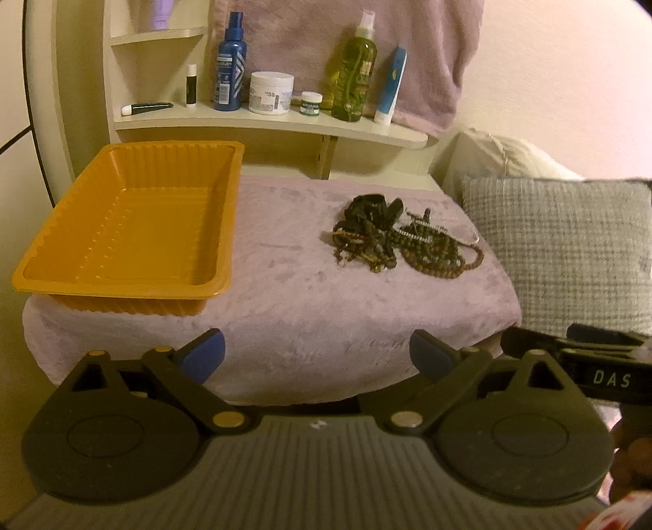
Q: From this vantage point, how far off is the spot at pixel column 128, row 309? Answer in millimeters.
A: 233
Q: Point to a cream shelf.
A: column 269, row 122
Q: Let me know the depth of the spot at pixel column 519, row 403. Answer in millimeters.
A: 56
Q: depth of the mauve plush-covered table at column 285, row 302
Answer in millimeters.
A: 288
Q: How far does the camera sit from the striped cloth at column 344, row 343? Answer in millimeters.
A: no striped cloth visible
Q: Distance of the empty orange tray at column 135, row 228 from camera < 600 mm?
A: yes
